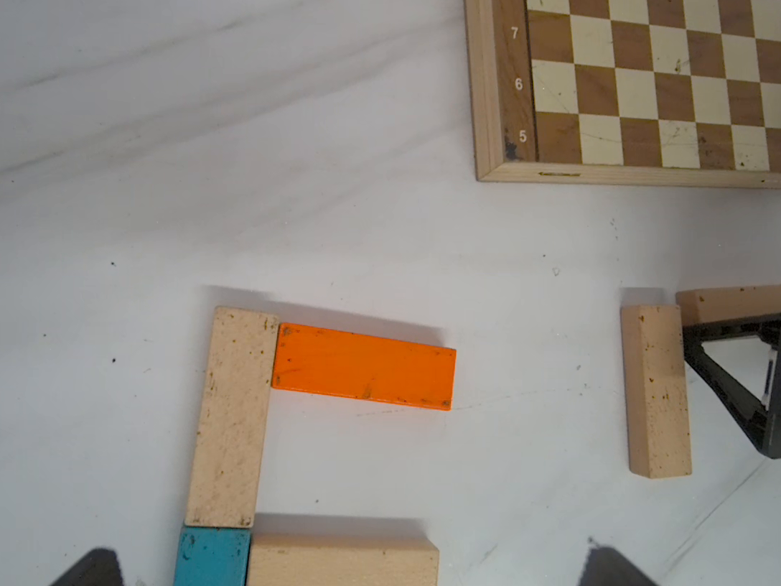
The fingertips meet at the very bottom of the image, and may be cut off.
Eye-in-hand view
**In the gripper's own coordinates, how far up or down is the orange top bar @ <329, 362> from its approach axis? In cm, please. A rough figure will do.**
4 centimetres down

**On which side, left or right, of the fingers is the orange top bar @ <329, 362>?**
left

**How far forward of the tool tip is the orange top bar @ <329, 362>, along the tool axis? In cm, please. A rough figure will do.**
13 centimetres

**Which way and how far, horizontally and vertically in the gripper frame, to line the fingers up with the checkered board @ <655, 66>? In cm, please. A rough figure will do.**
17 centimetres to the right, 8 centimetres up

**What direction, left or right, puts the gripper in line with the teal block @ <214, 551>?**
left

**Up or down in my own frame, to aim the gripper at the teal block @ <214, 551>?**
down

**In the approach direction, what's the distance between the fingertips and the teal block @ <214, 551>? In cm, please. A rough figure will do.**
8 centimetres

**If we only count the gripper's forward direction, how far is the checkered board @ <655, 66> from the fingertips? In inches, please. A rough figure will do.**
9 inches

